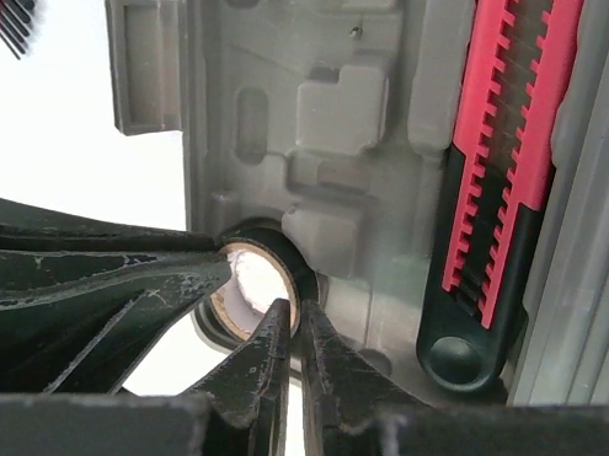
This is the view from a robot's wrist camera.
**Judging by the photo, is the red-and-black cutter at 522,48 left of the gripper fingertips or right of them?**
Right

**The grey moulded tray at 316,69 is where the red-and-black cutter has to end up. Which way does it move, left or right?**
Left

